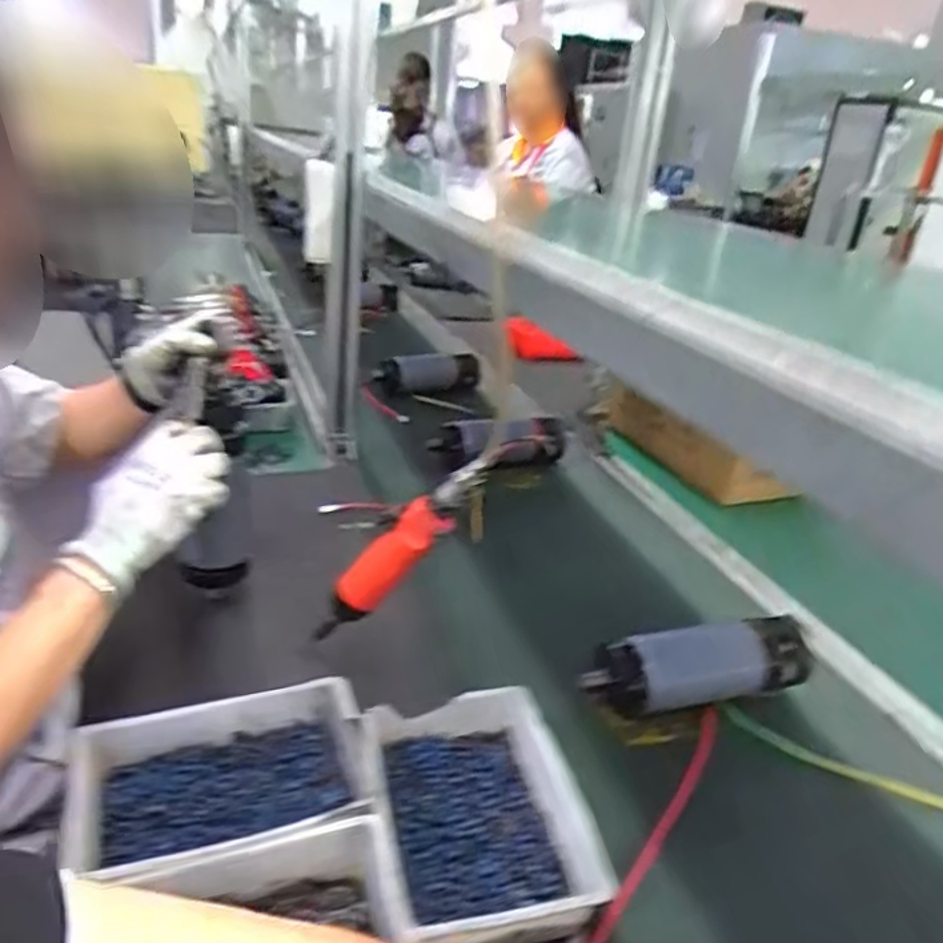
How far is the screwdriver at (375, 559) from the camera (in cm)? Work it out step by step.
Opposite edges: (437, 508), (313, 638)
Actual size across the view ≈ 16.6 cm
Size in the image = √((437 - 313)² + (638 - 508)²) = 180 px
Focal length ≈ 770 px
Distance = focal length · actual size / size in the image = 770 · 16.6 / 180 = 71.0 cm
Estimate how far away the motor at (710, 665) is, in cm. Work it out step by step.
Opposite edges: (580, 686), (806, 646)
Actual size across the view ≈ 22.6 cm
Size in the image = √((806 - 580)² + (686 - 646)²) = 230 px
Distance = focal length · actual size / size in the image = 770 · 22.6 / 230 = 75.7 cm
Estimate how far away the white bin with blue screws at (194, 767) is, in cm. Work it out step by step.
Opposite edges: (62, 814), (356, 755)
Actual size across the view ≈ 22.3 cm
Size in the image = √((356 - 62)² + (814 - 755)²) = 300 px
Distance = focal length · actual size / size in the image = 770 · 22.3 / 300 = 57.2 cm
